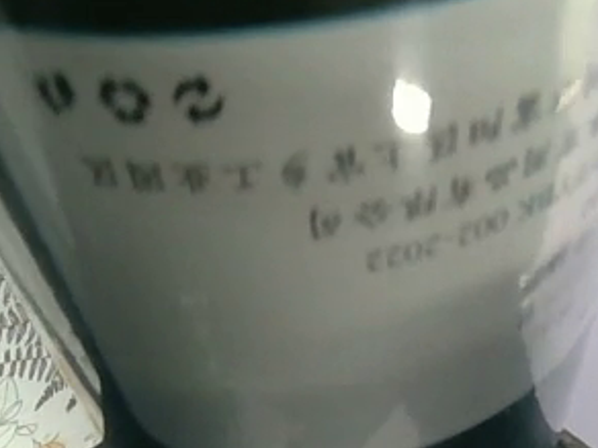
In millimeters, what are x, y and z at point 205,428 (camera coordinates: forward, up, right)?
(83, -22, -10)

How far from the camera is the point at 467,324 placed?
7.7cm

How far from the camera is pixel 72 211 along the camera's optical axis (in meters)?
0.069

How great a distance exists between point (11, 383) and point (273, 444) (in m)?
0.285

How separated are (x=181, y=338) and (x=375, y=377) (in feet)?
0.063

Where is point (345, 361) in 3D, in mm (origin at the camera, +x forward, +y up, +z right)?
(75, -13, 4)

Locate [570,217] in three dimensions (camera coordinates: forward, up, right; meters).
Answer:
(0.077, 0.001, 0.027)

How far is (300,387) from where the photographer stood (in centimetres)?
7.7

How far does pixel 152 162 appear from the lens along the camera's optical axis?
0.063 metres

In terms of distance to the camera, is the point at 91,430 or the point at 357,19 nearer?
the point at 357,19

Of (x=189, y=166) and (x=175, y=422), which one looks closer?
(x=189, y=166)

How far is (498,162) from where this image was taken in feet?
0.221

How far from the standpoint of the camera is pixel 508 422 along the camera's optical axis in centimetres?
9.1

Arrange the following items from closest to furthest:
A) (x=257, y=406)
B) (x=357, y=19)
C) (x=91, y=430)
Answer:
1. (x=357, y=19)
2. (x=257, y=406)
3. (x=91, y=430)

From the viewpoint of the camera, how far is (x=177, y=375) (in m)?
0.078

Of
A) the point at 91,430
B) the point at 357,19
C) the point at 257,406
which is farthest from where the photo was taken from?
the point at 91,430

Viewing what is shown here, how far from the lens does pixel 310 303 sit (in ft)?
0.231

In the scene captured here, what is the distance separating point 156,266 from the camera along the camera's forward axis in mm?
70

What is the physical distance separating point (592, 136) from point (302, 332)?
0.105 ft

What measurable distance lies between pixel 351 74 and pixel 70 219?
0.027 meters

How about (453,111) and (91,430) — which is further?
(91,430)

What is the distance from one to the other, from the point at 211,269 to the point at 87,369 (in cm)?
2.7
